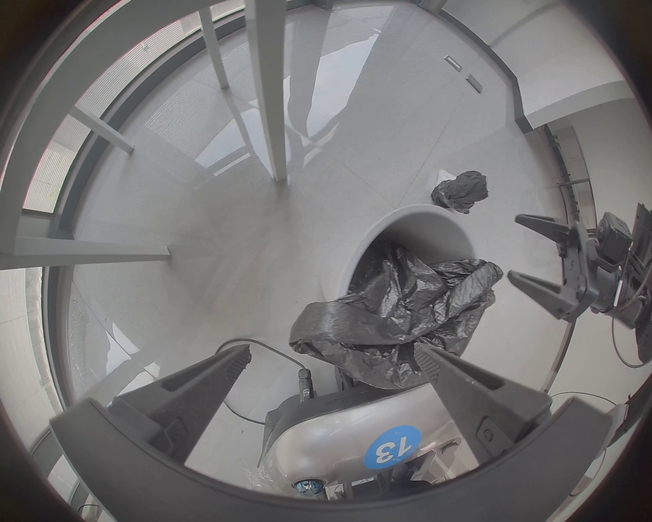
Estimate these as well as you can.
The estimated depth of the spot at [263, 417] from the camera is 38.9 cm.
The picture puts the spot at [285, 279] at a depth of 38.8 cm.
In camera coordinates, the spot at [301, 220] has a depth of 38.9 cm.
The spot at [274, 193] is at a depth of 37.4 cm.
